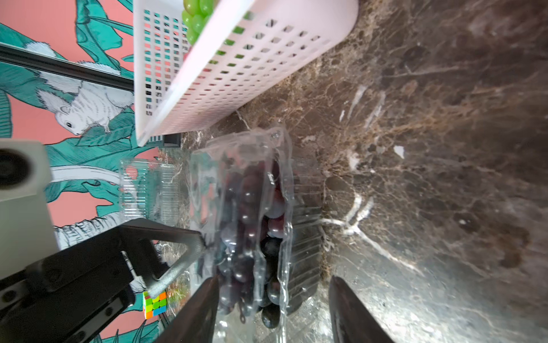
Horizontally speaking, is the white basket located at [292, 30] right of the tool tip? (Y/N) Y
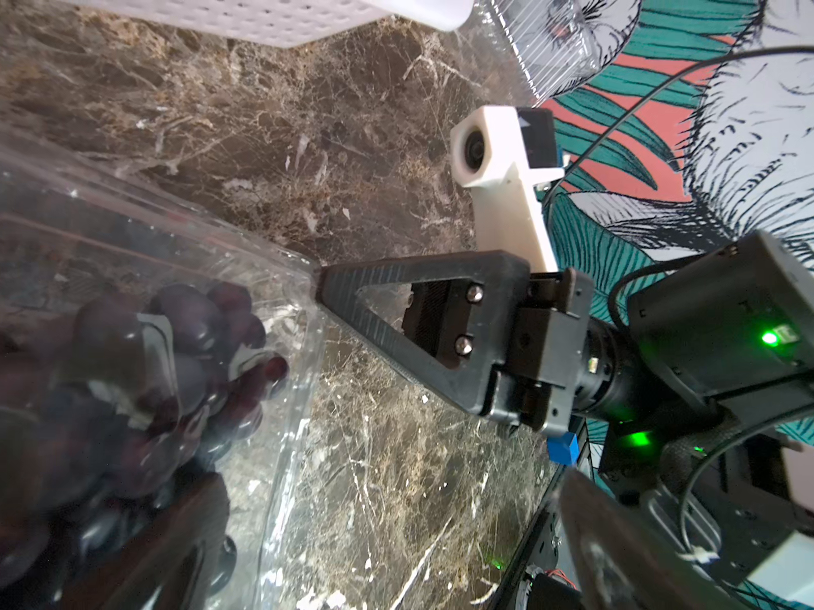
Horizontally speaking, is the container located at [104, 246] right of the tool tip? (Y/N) N
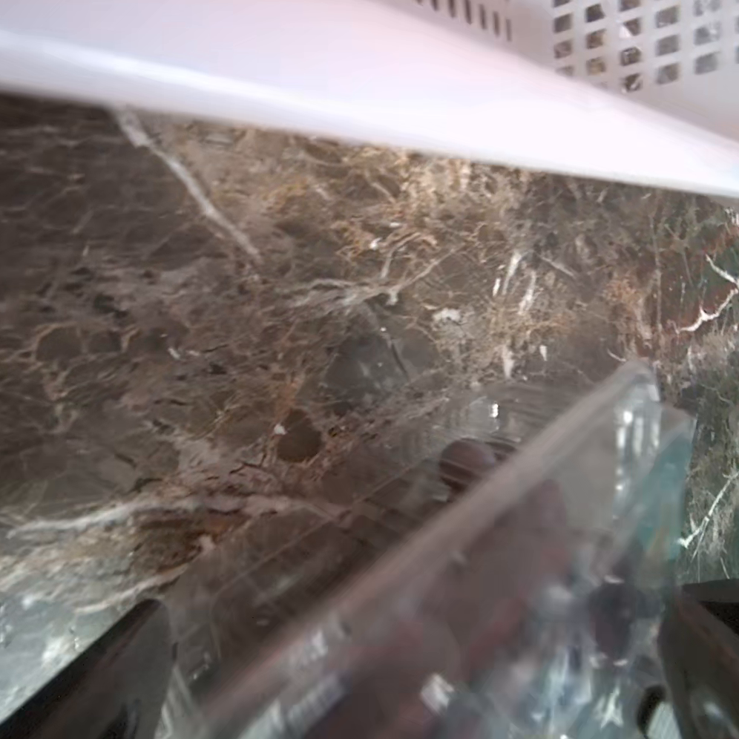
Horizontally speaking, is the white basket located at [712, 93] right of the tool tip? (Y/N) Y
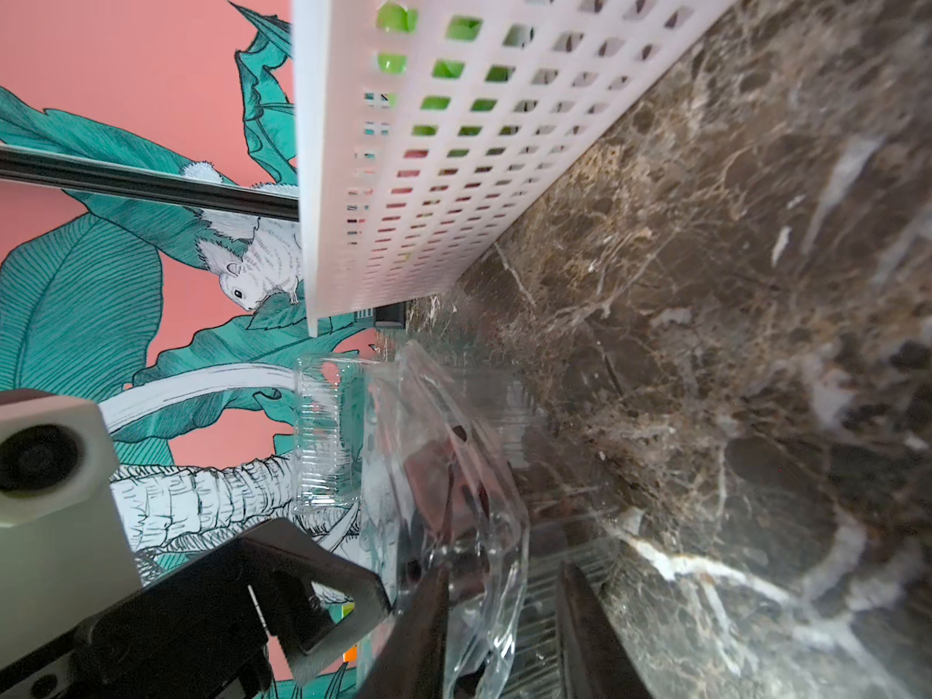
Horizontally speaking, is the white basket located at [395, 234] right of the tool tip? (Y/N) N
